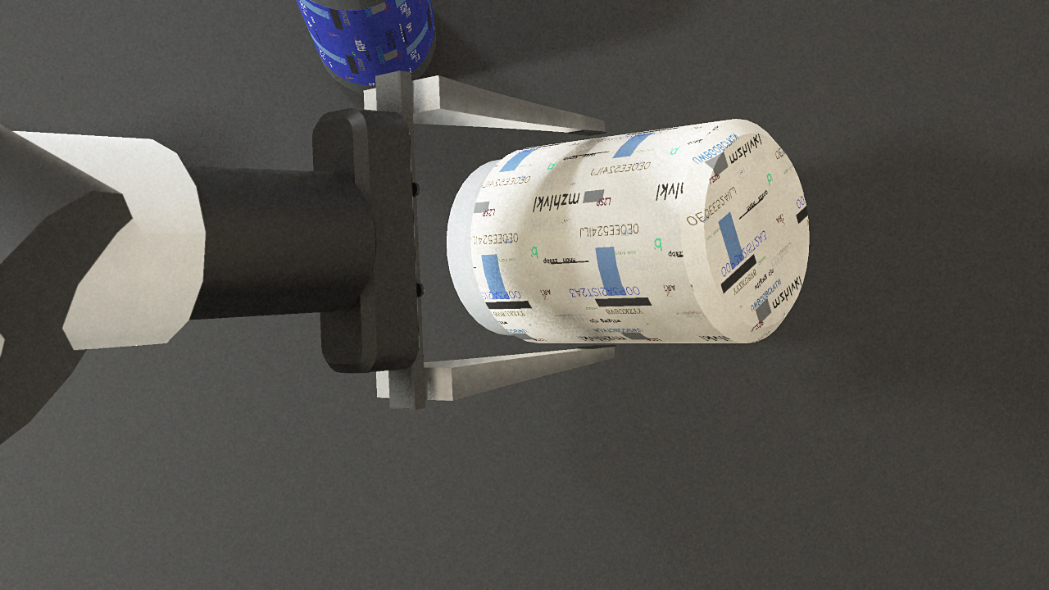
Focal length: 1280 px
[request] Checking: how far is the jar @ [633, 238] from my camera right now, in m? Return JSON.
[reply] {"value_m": 0.476}
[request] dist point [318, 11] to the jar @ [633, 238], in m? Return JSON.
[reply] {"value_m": 0.192}
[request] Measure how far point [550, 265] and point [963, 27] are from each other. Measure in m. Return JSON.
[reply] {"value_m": 0.312}
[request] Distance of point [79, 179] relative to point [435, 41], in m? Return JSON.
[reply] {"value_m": 0.386}
